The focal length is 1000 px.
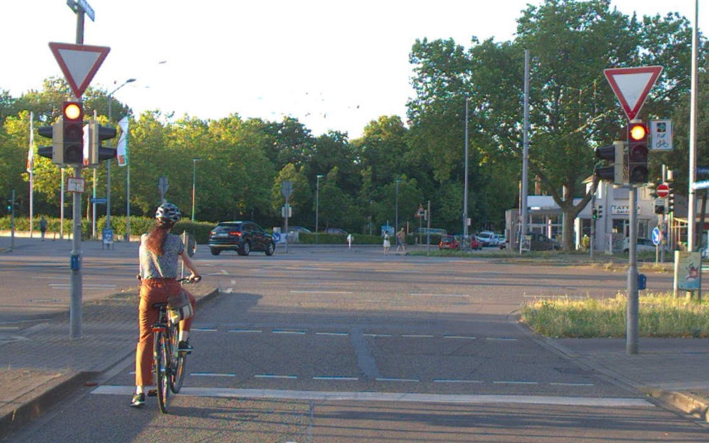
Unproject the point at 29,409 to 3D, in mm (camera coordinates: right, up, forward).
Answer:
(-2648, -1462, 8186)

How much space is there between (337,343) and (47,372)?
5204 mm

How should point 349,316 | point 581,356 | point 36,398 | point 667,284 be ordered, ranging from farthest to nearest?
point 667,284 → point 349,316 → point 581,356 → point 36,398

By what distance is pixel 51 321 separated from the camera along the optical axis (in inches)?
659

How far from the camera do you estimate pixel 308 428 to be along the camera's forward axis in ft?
27.2

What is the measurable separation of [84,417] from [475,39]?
62.0 metres

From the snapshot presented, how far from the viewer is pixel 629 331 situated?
1643 centimetres

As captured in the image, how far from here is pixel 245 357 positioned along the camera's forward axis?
1288 cm

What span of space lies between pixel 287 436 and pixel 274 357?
4911mm

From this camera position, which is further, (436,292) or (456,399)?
(436,292)

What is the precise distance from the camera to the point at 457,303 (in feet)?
75.1

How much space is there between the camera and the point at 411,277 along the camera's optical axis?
31.1 m

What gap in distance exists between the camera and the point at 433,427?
838 cm

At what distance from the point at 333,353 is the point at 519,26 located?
58.5m

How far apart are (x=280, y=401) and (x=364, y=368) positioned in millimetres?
2724

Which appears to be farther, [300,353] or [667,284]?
[667,284]

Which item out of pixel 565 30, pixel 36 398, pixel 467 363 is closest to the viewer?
pixel 36 398

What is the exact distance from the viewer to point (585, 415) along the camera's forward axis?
9.11 m

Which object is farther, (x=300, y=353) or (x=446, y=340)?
(x=446, y=340)

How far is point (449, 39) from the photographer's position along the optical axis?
69115 millimetres

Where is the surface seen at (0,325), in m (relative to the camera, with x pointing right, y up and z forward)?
(-5.68, -1.60, 16.17)

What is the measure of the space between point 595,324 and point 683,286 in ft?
24.8

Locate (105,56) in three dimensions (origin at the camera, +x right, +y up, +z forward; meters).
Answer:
(-3.47, 2.18, 14.05)
